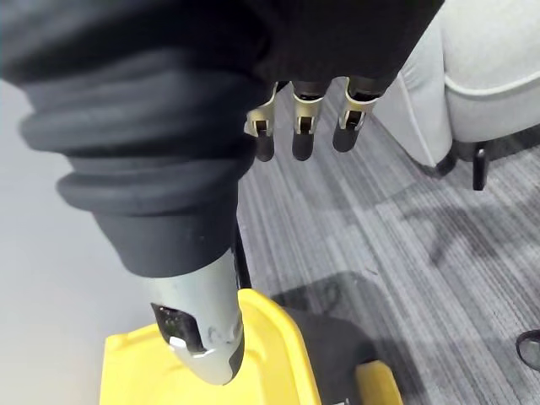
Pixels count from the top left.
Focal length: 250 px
[INFO] depth of pixel column 486, row 250: 49.1 centimeters
[INFO] measured distance pixel column 467, row 249 to pixel column 356, row 22: 60.3 centimeters
[INFO] distance from camera to pixel column 337, row 180: 74.8 centimeters
[INFO] depth reading for pixel column 421, row 247: 56.2 centimeters
[INFO] depth reading for pixel column 467, row 249: 51.1 centimeters
[INFO] range to pixel column 418, row 291: 53.6 centimeters
